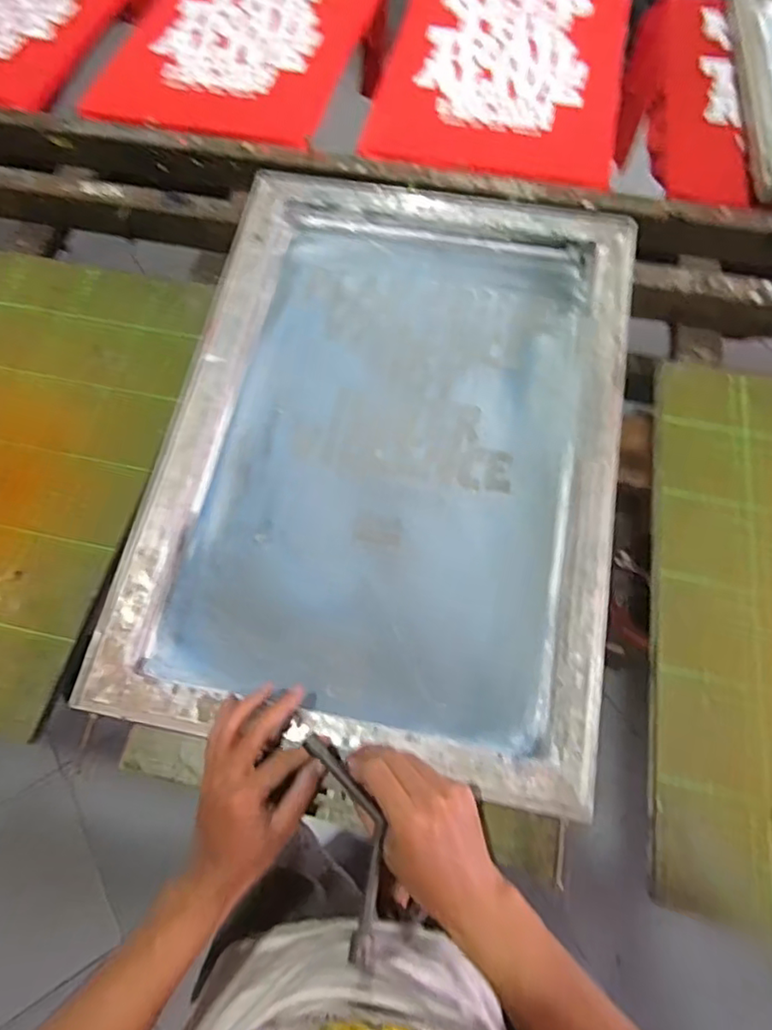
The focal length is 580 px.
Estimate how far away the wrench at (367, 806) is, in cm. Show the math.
Opposite edges: (314, 733), (367, 968)
Real size across the line of sight ~ 18.6 cm
Size in pixels = sqrt((367 - 314)**2 + (968 - 733)**2) = 241 px
Distance from the camera = focal length * real size / size in pixels = 580 * 18.6 / 241 = 44.8 cm
